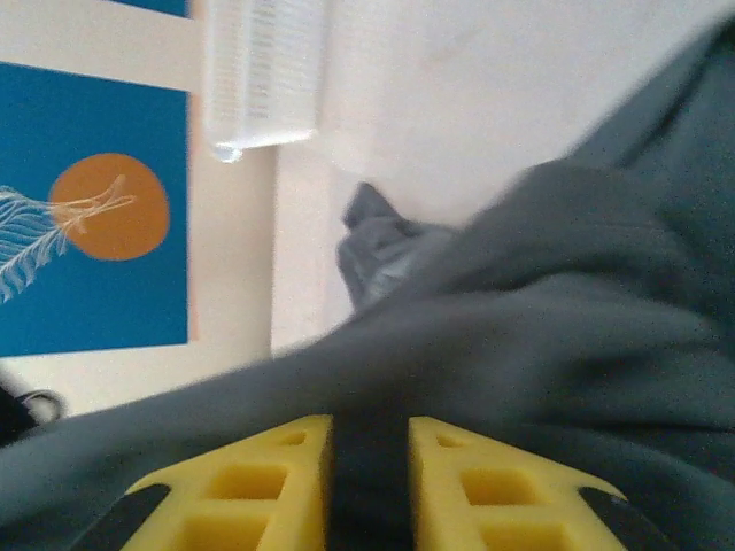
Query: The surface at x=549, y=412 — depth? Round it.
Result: approximately 0.11 m
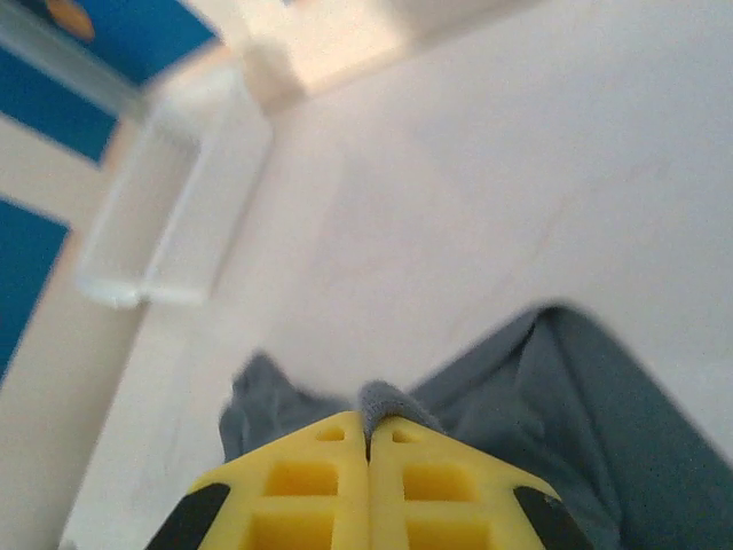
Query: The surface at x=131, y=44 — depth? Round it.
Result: approximately 0.65 m
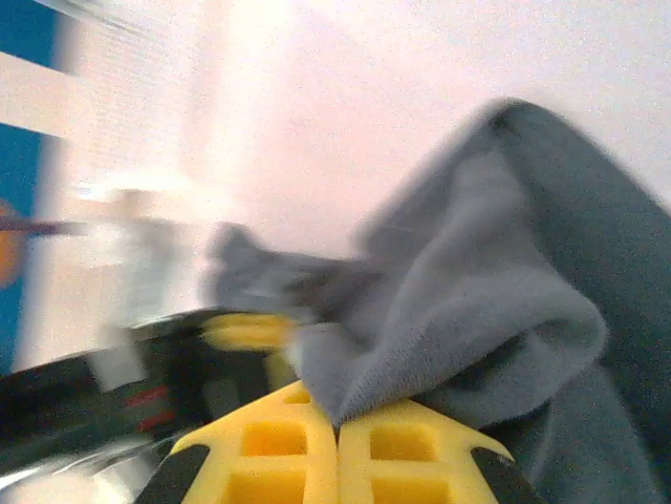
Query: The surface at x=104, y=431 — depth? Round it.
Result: approximately 0.20 m
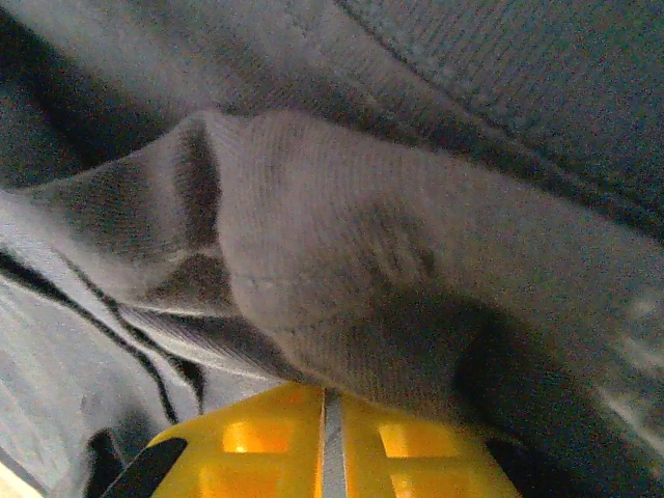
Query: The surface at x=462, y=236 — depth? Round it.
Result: approximately 0.06 m
